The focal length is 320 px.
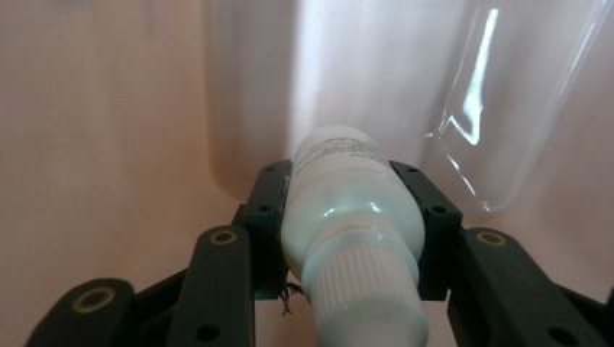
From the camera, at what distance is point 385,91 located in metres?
0.126

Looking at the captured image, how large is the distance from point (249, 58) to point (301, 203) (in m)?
0.075

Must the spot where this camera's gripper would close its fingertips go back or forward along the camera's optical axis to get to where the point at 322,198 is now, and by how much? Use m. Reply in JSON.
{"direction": "back", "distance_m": 0.041}

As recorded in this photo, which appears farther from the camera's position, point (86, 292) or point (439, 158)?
point (439, 158)

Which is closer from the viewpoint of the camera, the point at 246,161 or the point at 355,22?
the point at 355,22

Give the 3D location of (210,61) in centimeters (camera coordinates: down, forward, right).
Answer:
(-4.4, 12.3, -3.7)

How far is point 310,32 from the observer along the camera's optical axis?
118 millimetres

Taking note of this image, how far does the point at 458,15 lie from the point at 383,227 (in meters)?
0.091

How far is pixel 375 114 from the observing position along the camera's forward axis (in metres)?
0.131

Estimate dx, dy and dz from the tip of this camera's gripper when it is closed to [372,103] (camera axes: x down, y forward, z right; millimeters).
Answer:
(-35, 16, 18)

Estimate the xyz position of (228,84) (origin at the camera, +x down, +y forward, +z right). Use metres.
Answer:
(-0.036, 0.127, -0.032)

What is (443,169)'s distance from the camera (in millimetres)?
141

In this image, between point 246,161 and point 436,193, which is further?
point 246,161

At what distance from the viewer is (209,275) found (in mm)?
60

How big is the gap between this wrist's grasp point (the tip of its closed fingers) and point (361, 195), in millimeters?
42

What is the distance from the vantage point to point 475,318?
6.4 centimetres

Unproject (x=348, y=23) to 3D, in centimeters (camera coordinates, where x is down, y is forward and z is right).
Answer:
(-5.5, 11.6, 1.5)

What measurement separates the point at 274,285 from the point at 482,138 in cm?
10.8

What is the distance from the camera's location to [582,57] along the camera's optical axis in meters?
0.116

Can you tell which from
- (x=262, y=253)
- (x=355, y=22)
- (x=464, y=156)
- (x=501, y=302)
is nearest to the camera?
(x=501, y=302)

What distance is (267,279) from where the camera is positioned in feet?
0.260

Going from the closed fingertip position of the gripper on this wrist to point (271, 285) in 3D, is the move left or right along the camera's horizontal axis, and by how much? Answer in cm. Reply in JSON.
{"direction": "left", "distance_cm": 1.8}

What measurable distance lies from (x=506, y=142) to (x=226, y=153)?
121mm

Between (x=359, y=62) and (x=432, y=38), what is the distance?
2.8cm

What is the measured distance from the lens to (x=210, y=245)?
0.069m

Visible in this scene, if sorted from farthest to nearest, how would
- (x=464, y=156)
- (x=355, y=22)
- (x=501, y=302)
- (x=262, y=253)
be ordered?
(x=464, y=156) > (x=355, y=22) > (x=262, y=253) > (x=501, y=302)
